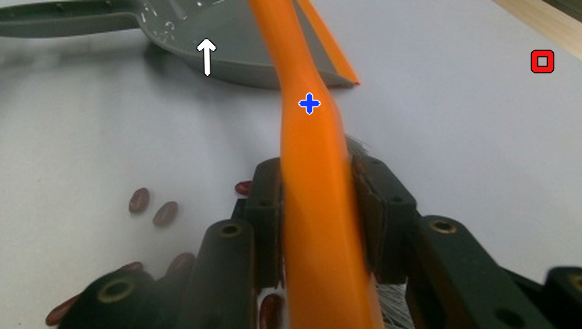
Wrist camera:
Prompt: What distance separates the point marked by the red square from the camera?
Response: 24 cm

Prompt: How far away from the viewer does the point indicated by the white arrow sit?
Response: 25 cm

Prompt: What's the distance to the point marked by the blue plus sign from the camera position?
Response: 9 cm

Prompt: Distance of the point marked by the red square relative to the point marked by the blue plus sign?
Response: 26 cm

